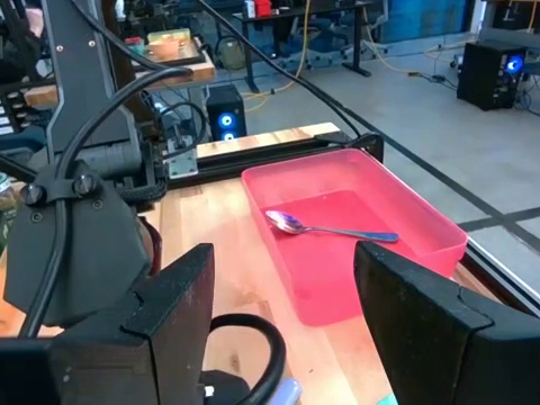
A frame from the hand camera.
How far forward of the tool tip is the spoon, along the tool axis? approx. 14.6 in
